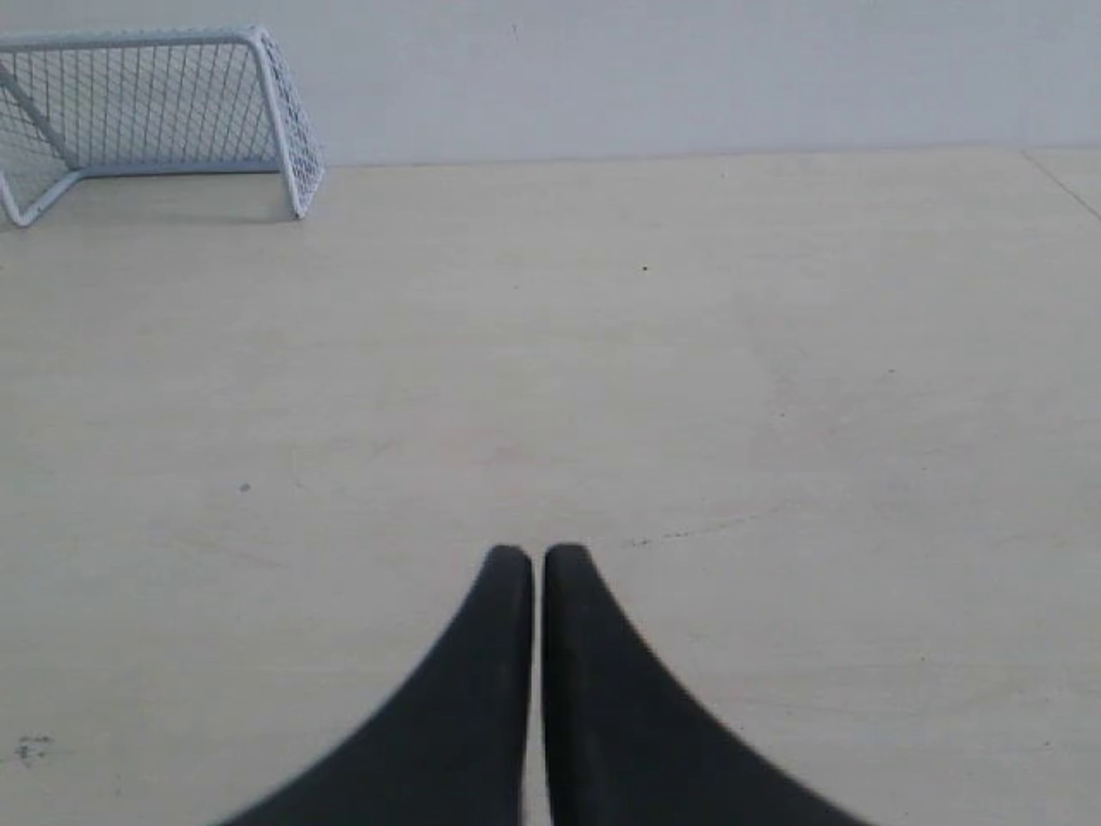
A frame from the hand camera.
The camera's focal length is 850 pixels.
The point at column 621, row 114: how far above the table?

3.6 centimeters

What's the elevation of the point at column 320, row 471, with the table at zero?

0.0 centimeters

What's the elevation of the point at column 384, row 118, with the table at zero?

3.8 centimeters

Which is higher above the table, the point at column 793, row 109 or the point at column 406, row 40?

the point at column 406, row 40

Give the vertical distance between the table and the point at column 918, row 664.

0.0 centimeters

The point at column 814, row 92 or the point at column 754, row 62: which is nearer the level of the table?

the point at column 814, row 92

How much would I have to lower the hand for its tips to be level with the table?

17.2 centimeters

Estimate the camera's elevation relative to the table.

27.0 centimeters

